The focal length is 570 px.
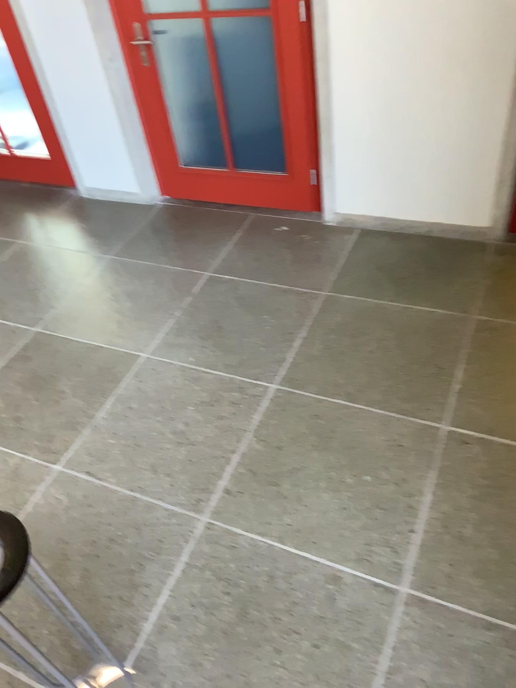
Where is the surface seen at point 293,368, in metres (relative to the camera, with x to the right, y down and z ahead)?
(0.16, 0.14, 2.59)

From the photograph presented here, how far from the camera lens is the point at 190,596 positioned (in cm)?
188

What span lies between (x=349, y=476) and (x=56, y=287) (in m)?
2.08

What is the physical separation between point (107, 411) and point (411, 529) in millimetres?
1372

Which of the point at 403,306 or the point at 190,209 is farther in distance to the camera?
the point at 190,209

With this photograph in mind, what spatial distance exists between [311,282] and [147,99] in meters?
1.52

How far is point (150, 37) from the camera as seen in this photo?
10.6 ft

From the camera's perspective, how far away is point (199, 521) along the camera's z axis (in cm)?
208

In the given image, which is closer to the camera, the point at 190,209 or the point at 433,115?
the point at 433,115

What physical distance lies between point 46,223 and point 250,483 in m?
2.62

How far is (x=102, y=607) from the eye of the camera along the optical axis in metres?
1.89

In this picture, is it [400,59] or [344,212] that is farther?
[344,212]

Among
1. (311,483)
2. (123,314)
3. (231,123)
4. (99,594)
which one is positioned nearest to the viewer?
(99,594)

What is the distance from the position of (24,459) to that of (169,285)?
1219 mm

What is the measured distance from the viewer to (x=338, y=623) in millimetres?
1762

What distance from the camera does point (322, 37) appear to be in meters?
2.75

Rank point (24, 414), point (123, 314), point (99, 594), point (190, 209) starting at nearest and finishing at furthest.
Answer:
point (99, 594) < point (24, 414) < point (123, 314) < point (190, 209)

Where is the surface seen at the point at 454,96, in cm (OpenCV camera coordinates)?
(93, -113, 268)

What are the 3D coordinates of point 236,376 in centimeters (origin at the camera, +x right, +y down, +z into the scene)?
(-9, 18, 260)

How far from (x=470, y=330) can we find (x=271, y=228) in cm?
139

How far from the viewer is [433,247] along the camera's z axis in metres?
3.10

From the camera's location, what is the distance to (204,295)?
3.06 metres

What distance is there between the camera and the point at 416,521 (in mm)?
1968
